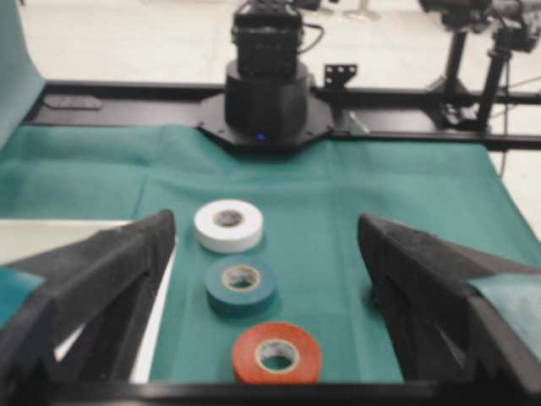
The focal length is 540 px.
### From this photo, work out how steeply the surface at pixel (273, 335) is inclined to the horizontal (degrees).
9 degrees

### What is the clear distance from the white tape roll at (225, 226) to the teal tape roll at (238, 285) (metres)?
0.030 m

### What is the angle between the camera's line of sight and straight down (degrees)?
56 degrees

